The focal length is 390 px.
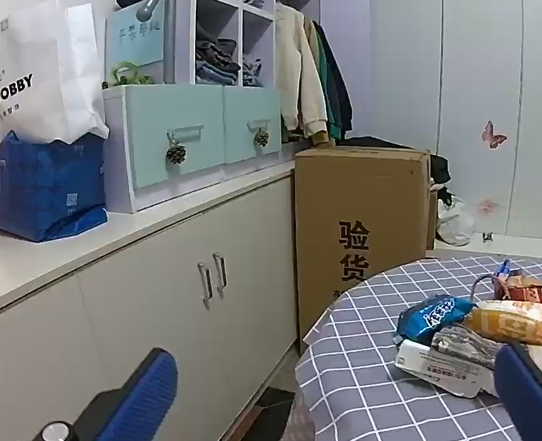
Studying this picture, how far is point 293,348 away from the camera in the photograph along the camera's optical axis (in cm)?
153.4

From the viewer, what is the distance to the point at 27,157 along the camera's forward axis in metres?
0.668

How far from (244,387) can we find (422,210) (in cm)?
82.0

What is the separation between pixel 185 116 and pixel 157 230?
340 mm

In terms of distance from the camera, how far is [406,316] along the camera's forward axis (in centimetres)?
41.5

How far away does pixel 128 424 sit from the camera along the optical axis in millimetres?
78

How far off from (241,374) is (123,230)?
25.42 inches

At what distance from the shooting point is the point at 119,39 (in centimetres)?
107.4

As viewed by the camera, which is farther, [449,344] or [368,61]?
[368,61]

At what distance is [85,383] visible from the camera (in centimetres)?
61.2

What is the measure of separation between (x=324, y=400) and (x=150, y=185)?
2.267 feet

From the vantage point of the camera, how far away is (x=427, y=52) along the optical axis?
162.8 cm

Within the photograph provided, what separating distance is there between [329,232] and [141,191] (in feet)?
2.264

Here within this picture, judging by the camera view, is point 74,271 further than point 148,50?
No

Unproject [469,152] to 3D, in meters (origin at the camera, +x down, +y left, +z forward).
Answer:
(-0.339, -0.940, 1.666)

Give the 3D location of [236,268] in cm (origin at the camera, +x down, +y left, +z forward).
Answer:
(13.4, 9.9, 108.7)

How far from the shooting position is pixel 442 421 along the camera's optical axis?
0.975 feet

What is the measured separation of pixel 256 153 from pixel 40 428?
104.7cm

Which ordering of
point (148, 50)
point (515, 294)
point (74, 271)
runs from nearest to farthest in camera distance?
1. point (515, 294)
2. point (74, 271)
3. point (148, 50)

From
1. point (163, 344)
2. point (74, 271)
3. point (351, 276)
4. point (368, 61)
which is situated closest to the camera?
point (74, 271)

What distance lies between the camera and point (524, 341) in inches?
13.54

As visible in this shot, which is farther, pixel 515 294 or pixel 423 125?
pixel 423 125

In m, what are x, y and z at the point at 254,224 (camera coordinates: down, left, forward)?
(0.012, 0.051, 1.154)
